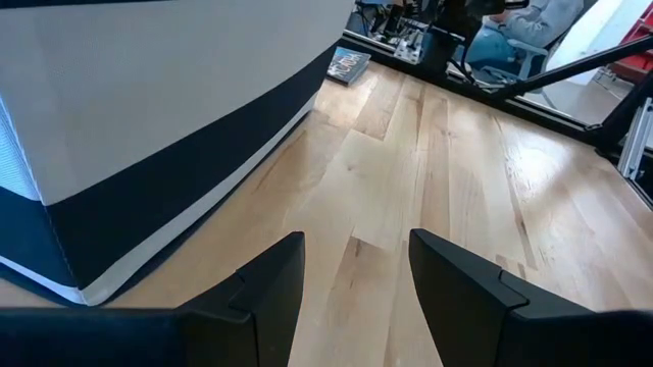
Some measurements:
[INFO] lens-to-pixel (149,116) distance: 140 millimetres
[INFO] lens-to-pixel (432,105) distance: 564 millimetres
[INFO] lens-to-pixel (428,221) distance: 318 millimetres
